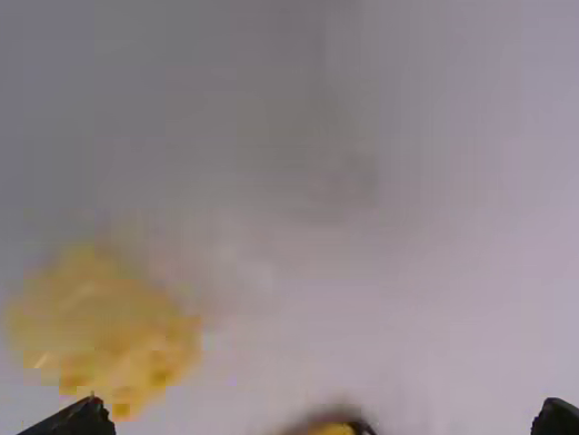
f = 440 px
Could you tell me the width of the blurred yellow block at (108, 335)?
Approximately 5.2 cm.
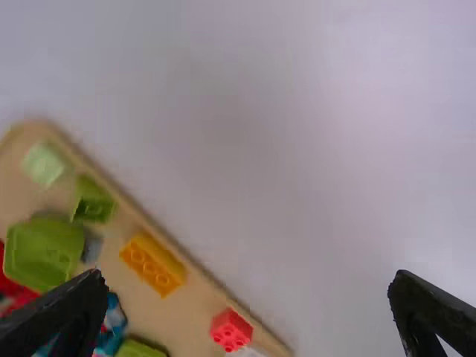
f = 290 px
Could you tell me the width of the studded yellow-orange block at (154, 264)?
Approximately 3.7 cm.
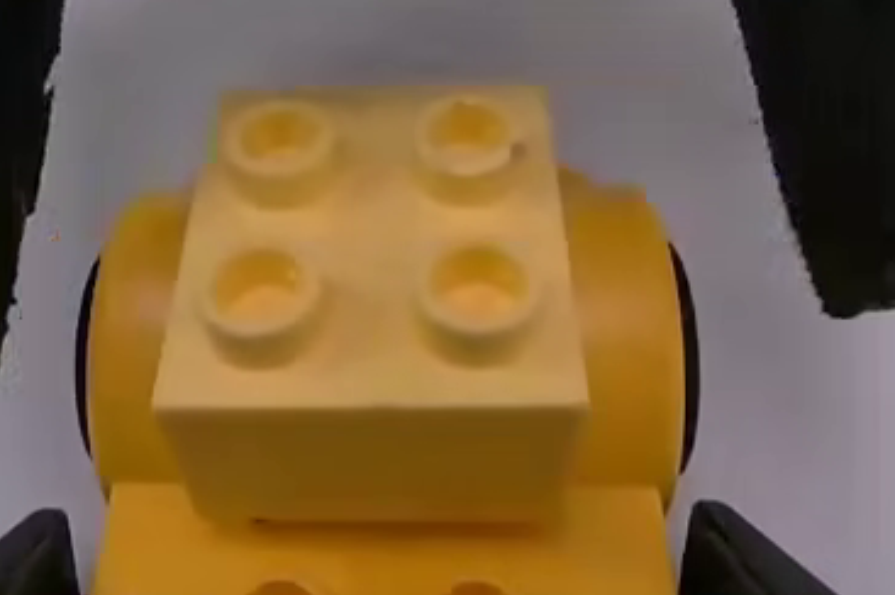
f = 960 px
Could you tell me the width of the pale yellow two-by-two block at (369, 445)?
Approximately 3.0 cm.
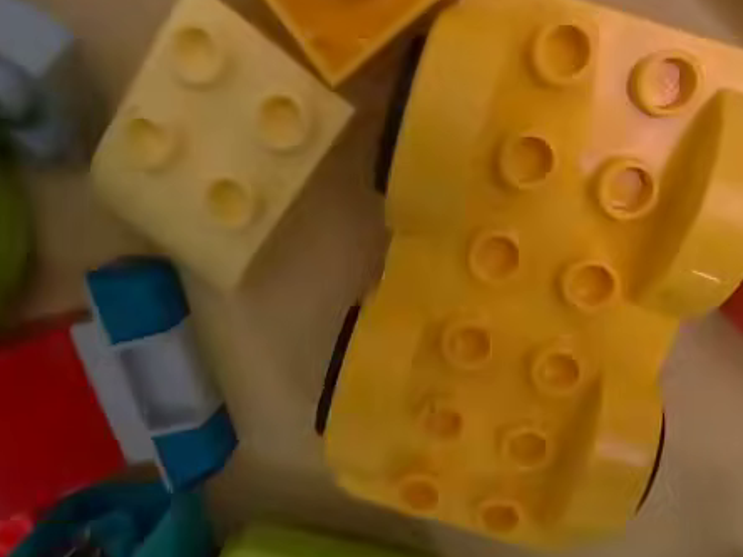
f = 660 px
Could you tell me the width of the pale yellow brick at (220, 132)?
Approximately 3.3 cm.
